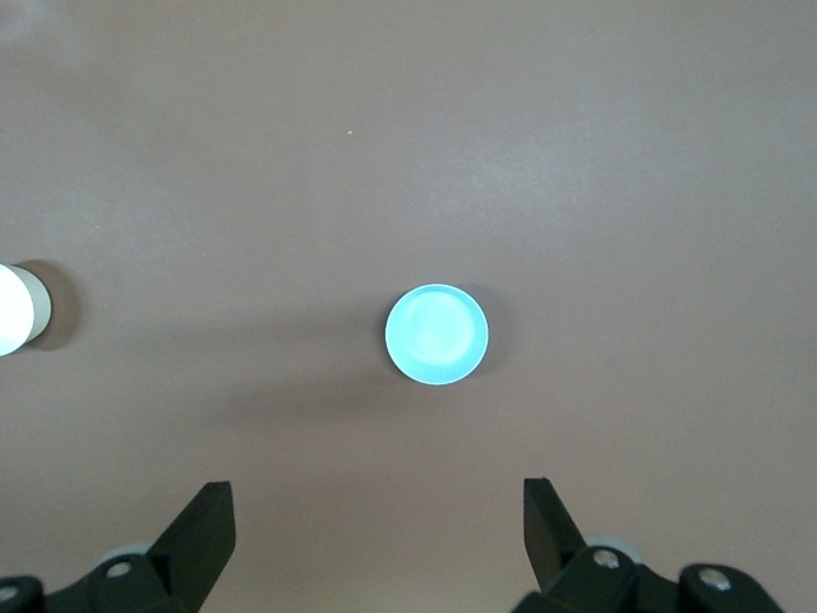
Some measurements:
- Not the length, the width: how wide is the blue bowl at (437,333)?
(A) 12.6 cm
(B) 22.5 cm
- A
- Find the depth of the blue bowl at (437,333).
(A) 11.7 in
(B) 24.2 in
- B
